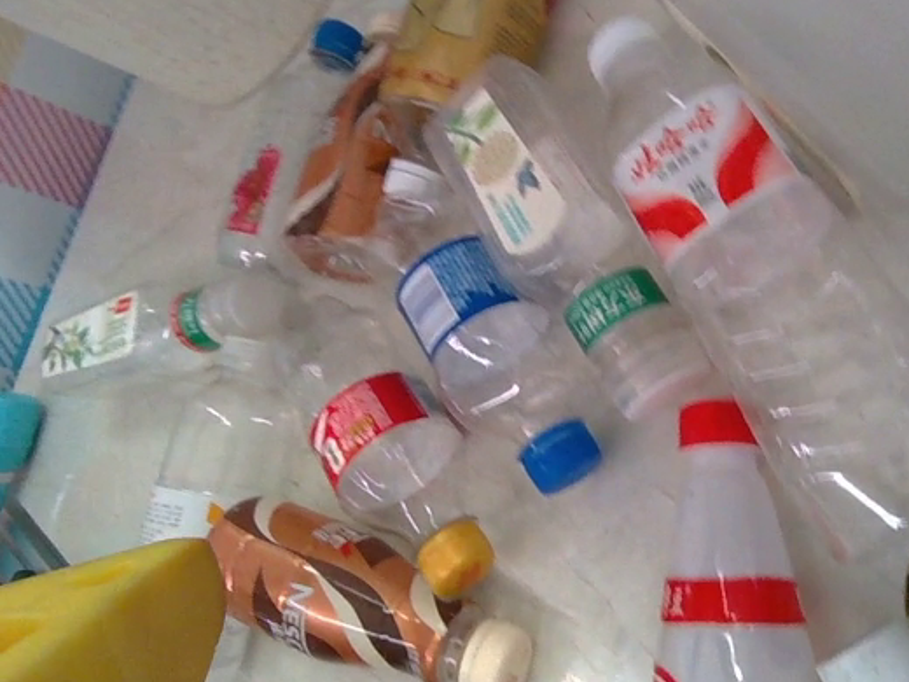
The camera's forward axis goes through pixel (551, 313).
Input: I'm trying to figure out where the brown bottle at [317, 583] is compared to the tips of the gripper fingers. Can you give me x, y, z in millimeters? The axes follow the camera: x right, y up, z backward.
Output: (-103, -82, -204)
